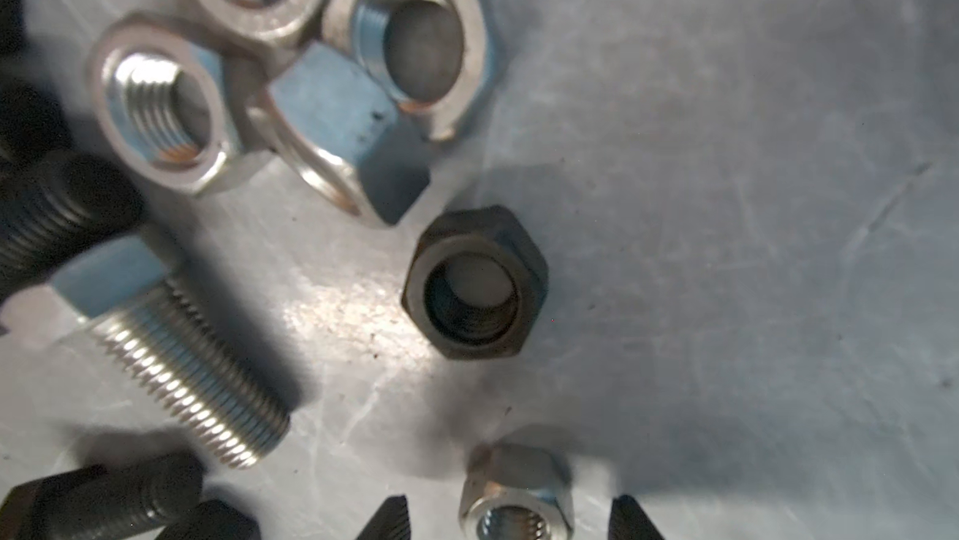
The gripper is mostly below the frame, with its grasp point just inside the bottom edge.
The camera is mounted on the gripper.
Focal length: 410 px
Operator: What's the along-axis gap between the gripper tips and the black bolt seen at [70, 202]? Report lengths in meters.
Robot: approx. 0.008 m
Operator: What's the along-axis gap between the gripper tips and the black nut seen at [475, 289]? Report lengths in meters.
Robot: approx. 0.013 m
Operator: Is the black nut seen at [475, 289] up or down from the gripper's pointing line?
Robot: up
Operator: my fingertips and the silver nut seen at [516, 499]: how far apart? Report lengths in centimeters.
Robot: approx. 0.9 cm
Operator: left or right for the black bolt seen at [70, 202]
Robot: left
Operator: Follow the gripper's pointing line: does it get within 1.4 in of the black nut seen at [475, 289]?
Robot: no
